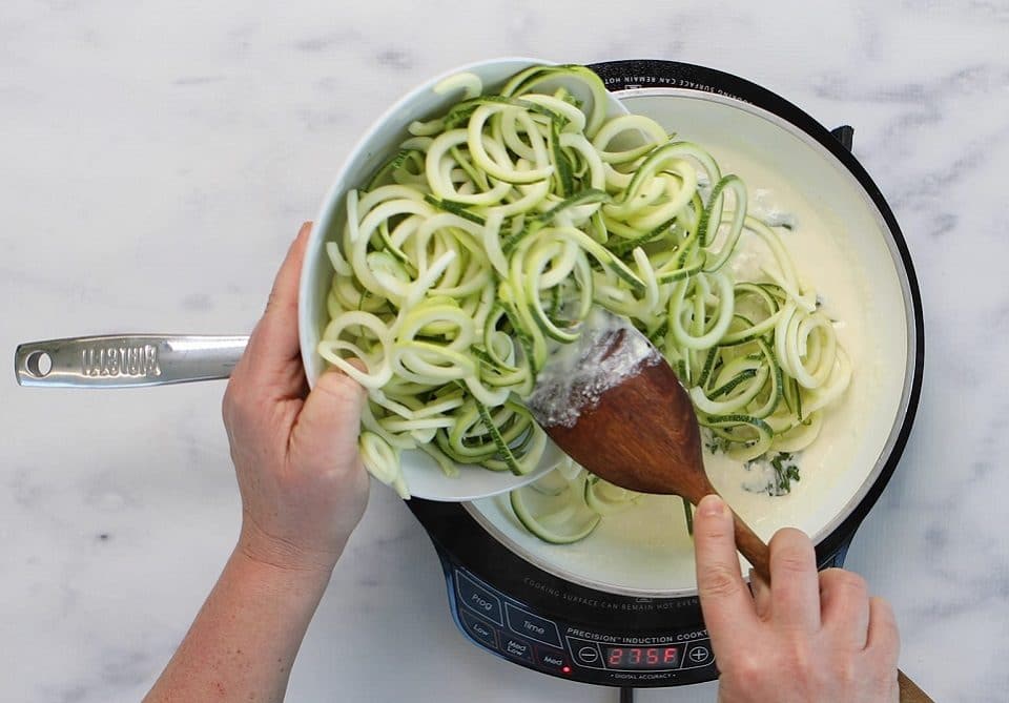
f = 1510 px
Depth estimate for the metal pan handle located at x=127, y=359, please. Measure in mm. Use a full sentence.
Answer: Judging by eye, the metal pan handle located at x=127, y=359 is 852 mm from the camera.
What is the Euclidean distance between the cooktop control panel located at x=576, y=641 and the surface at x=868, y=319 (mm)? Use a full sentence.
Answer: Between the cooktop control panel located at x=576, y=641 and the surface at x=868, y=319, the distance is 263 mm.
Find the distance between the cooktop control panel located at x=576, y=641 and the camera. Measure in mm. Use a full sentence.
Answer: The camera's distance to the cooktop control panel located at x=576, y=641 comes out to 906 mm.
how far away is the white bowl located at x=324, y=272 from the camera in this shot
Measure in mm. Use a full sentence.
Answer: The scene depth at the white bowl located at x=324, y=272 is 787 mm.
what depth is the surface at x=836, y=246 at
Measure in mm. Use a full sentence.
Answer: The distance from the camera to the surface at x=836, y=246 is 921 mm.
